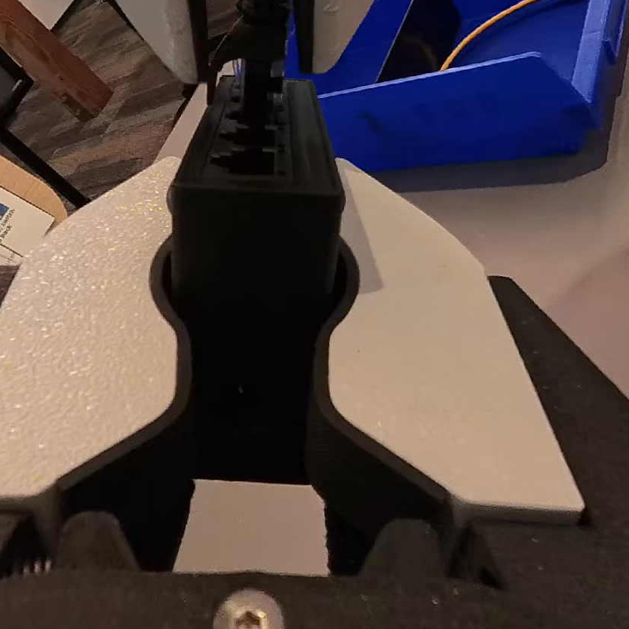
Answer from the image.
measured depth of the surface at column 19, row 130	374 centimetres
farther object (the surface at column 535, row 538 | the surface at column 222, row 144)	the surface at column 222, row 144
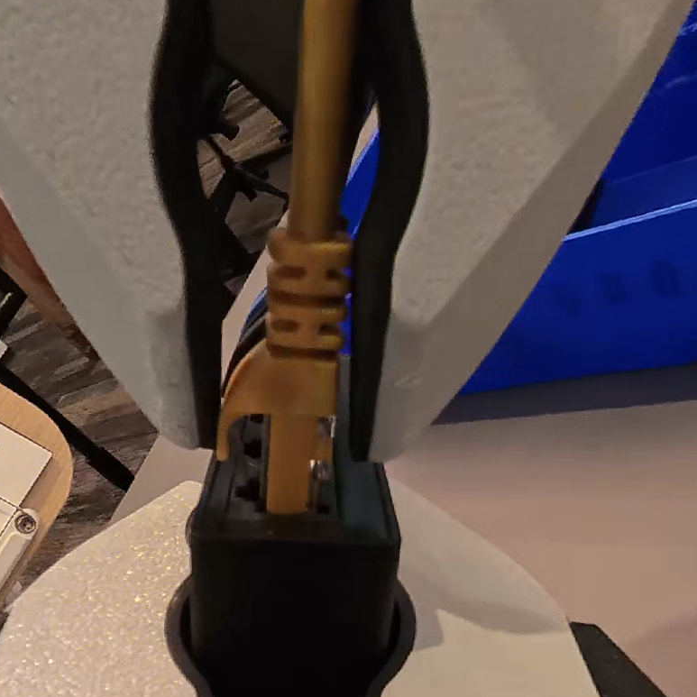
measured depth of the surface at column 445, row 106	7 centimetres
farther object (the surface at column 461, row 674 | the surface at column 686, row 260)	the surface at column 686, row 260
